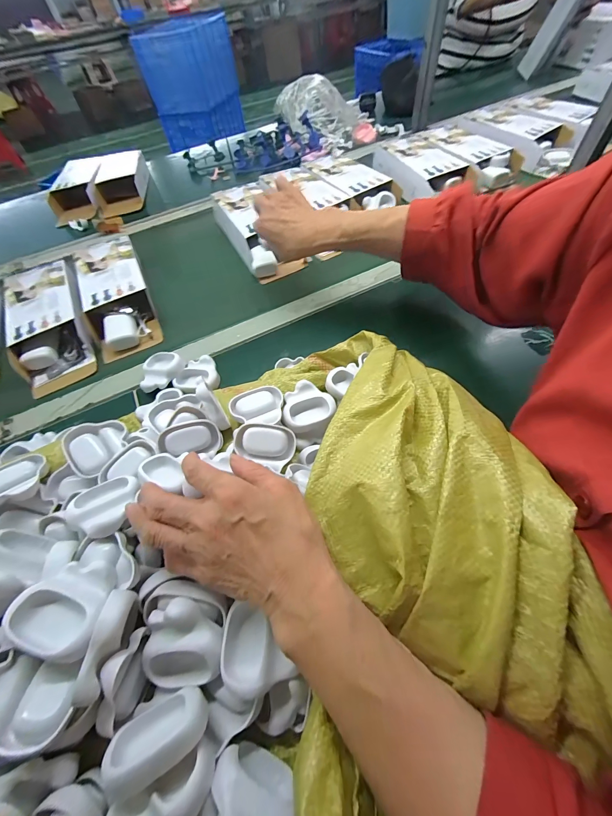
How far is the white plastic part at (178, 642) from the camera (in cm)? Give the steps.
Endpoints: (182, 596), (182, 687)
Actual size: about 6.8 cm
Size in pixels = 687 - 596 = 91 px
Focal length: about 310 px
Depth = focal length * actual size / size in pixels = 310 * 6.8 / 91 = 23.2 cm
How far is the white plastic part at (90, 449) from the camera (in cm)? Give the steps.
Endpoints: (61, 444), (125, 444)
Actual size: about 7.2 cm
Size in pixels = 125 - 61 = 64 px
Depth = focal length * actual size / size in pixels = 310 * 7.2 / 64 = 34.9 cm
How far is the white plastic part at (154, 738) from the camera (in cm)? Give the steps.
Endpoints: (101, 783), (206, 702)
Actual size: about 8.7 cm
Size in pixels = sqrt((206 - 101)^2 + (783 - 702)^2) = 133 px
Depth = focal length * actual size / size in pixels = 310 * 8.7 / 133 = 20.3 cm
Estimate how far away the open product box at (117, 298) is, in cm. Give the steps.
Endpoints: (98, 241), (136, 353)
Actual size: about 19.5 cm
Size in pixels = sqrt((136 - 98)^2 + (353 - 241)^2) = 118 px
Depth = focal length * actual size / size in pixels = 310 * 19.5 / 118 = 51.2 cm
